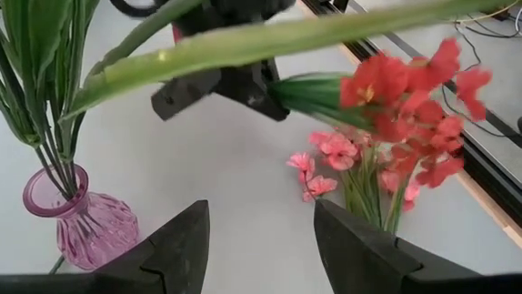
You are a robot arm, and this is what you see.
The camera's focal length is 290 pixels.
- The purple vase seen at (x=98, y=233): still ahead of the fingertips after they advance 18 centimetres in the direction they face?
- nope
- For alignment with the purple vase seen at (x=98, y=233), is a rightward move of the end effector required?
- nope
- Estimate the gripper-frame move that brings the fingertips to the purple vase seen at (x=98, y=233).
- left 11.0 centimetres, down 6.6 centimetres, forward 8.4 centimetres
